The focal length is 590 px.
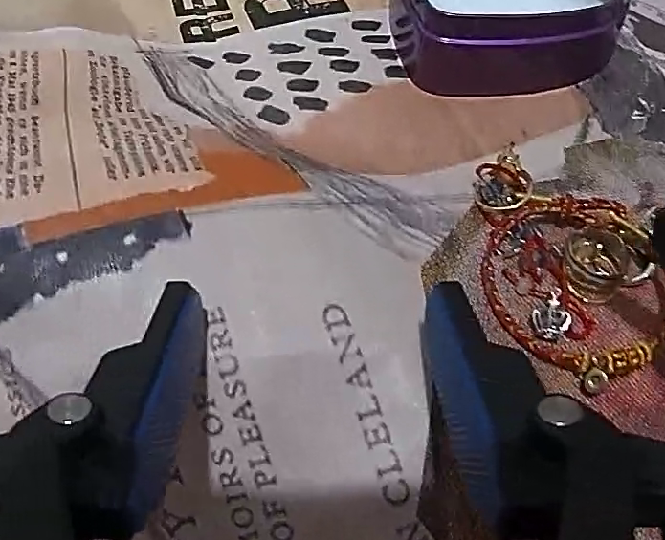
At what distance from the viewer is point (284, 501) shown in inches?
4.82

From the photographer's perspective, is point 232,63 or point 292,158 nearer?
point 292,158

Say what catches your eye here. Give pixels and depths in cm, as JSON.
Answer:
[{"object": "printed bedspread", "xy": [85, 127], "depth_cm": 15.7}, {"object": "open purple heart-shaped tin", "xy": [506, 12], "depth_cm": 18.9}]

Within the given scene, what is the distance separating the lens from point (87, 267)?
0.428 ft

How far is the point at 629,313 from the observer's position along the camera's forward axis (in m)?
0.16

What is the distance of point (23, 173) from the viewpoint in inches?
5.49

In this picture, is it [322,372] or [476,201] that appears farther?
[476,201]

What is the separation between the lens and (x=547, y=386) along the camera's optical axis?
145mm

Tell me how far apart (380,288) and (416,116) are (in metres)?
0.08

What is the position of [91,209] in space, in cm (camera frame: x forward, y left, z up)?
(13.8, 6.0, 1.3)

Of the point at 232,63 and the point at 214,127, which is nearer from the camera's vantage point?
the point at 214,127

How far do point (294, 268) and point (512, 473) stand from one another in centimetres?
8.0

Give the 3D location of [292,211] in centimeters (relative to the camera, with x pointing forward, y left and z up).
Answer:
(15.3, 1.0, 1.5)

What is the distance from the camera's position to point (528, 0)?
0.20 metres

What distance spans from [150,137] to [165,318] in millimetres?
74

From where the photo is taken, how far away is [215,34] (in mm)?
215

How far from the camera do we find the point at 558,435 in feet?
0.25

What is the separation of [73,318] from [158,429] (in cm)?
5.1
